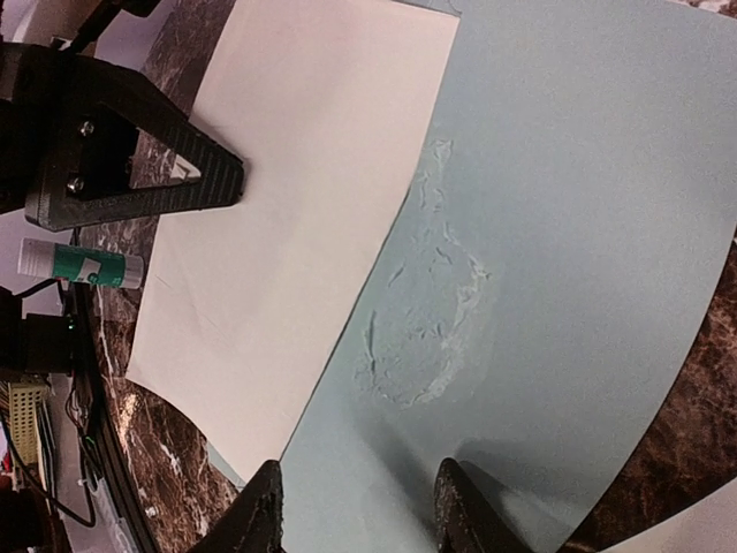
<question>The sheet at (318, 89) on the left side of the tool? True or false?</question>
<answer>true</answer>
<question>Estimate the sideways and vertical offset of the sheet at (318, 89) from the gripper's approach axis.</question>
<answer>left 1.5 centimeters, up 9.2 centimeters</answer>
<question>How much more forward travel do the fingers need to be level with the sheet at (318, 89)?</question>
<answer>8.3 centimeters</answer>
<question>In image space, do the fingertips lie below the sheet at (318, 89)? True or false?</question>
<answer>true</answer>
